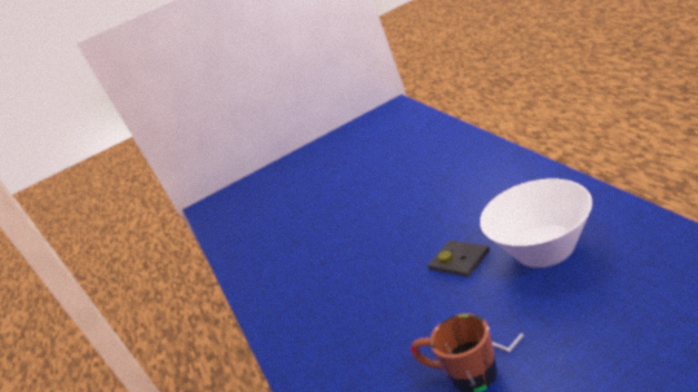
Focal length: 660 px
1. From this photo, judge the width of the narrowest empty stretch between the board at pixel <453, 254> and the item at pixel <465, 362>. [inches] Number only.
6.3
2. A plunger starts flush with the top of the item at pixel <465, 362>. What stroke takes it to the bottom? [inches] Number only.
2.6
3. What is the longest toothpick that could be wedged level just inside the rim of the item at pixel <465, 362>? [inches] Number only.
2.5
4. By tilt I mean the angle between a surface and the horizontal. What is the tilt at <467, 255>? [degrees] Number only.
2
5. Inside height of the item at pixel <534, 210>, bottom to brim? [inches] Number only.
2.4
